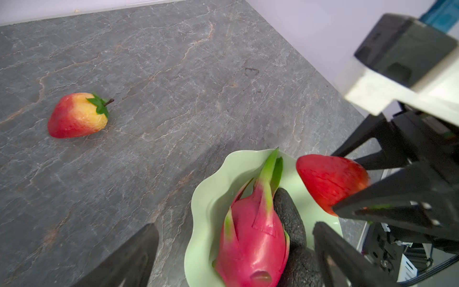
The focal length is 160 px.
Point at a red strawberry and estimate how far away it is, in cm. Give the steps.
Pixel: (335, 177)
Edge pixels: (310, 194), (347, 158)
Size in pixels = sqrt((347 - 310)^2 + (194 - 158)^2) = 52 px
Physical size: about 5.2 cm
Depth = focal length * physical size / size in pixels = 160 * 5.2 / 52 = 16.0 cm
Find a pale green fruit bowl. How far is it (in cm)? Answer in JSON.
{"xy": [214, 194], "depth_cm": 23.4}
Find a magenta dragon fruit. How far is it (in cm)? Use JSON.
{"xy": [249, 263], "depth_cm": 17.0}
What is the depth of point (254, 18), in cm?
55.2
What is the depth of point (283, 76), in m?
0.462
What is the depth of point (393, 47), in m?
0.083
